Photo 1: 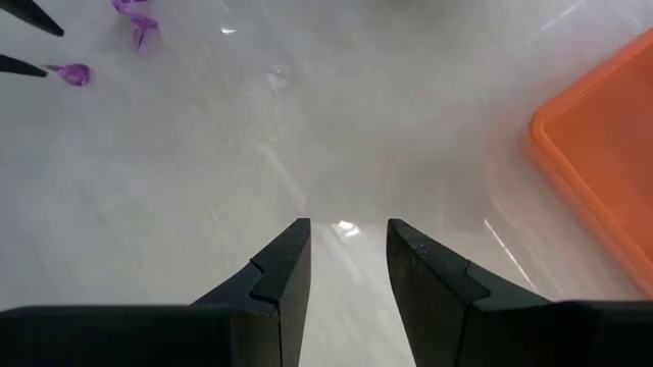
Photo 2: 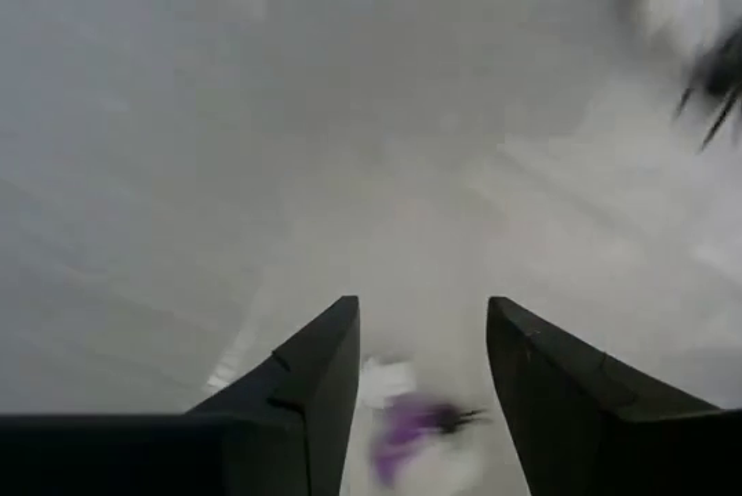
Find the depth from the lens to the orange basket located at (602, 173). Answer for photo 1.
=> It's about 17.2 cm away.
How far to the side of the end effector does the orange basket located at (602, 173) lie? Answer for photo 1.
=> Probably 13.4 cm right.
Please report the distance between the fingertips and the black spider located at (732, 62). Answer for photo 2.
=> 10.2 cm away.
